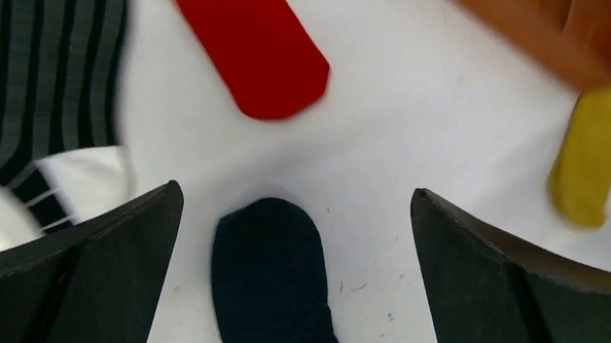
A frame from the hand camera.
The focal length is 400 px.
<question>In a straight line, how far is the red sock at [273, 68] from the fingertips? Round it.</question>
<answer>Approx. 7 in</answer>
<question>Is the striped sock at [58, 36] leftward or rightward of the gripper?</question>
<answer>Left</answer>
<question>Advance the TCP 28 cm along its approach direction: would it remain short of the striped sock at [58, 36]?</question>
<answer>No</answer>
